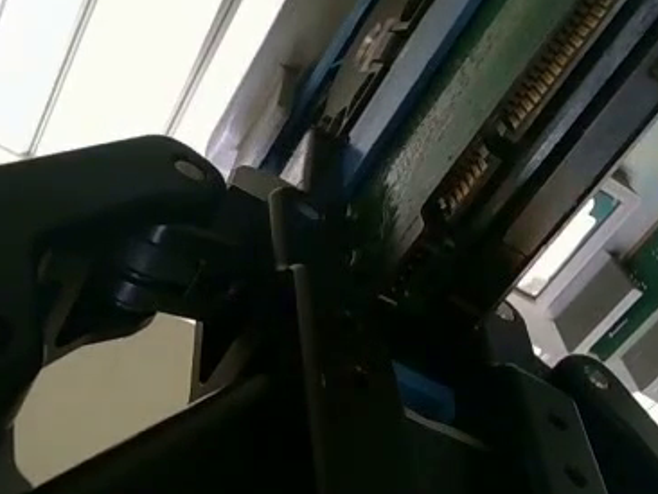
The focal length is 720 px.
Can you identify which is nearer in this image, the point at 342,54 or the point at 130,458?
the point at 130,458

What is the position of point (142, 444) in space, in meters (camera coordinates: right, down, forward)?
(-0.019, 0.021, 0.075)

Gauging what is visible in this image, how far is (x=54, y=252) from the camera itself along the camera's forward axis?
8.9 centimetres

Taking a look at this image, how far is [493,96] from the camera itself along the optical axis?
109 millimetres

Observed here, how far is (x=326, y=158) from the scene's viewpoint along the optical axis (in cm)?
15.5

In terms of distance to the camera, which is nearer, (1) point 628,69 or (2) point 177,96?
(1) point 628,69

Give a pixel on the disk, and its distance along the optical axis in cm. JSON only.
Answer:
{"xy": [518, 67], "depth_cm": 10.6}

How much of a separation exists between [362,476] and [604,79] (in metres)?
0.066

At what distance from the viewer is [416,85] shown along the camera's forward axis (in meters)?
0.134

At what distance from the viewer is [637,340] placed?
26.7cm

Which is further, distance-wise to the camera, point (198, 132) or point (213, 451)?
point (198, 132)

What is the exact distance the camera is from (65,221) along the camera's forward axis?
89mm

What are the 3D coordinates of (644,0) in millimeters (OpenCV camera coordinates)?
(43, -34, 95)

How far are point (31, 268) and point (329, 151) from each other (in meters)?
0.088

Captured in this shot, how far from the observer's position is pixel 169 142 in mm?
116

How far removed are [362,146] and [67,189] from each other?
6.8 centimetres

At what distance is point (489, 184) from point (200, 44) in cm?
15.5

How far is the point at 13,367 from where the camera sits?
69 millimetres
